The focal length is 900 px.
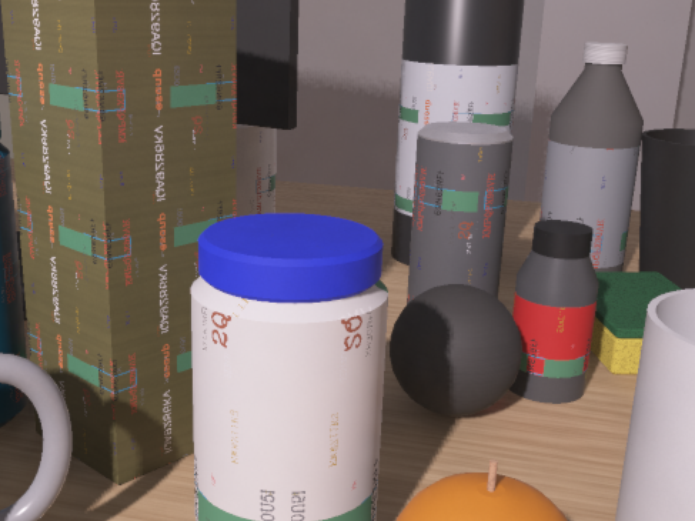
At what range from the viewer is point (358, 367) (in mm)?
304

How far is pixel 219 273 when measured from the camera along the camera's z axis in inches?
11.64

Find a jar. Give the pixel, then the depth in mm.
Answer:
[287, 394], 296 mm

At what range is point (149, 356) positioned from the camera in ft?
1.25

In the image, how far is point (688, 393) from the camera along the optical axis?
32.0cm

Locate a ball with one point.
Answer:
(455, 350)

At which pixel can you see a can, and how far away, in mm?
[458,206], 495 mm

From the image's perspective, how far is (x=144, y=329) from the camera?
37.6cm

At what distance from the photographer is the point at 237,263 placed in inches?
11.40
